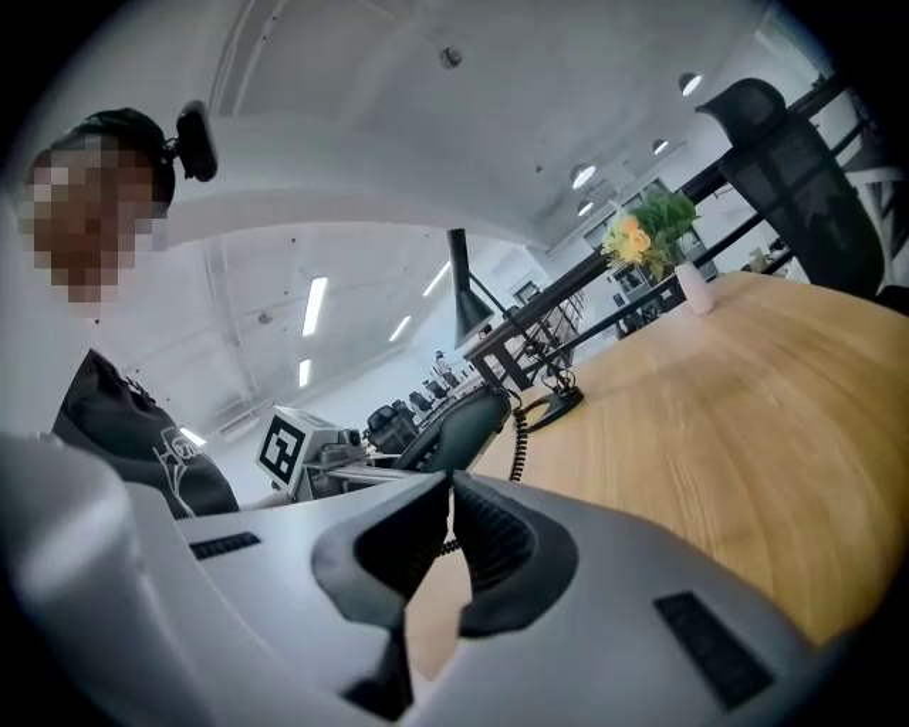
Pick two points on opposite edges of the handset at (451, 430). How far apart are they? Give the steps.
True size ≈ 5.2 cm
Edges: (437, 416), (478, 457)
Apparent size = √((478 - 437)² + (457 - 416)²) = 58 px
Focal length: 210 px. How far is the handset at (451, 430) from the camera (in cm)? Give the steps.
Depth = focal length × true size / apparent size = 210 × 5.2 / 58 = 18.8 cm
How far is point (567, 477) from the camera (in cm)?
29.4
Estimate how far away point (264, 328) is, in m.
2.866
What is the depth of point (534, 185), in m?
3.429
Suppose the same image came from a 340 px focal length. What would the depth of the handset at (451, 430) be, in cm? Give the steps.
Depth = focal length × true size / apparent size = 340 × 5.2 / 58 = 30.5 cm
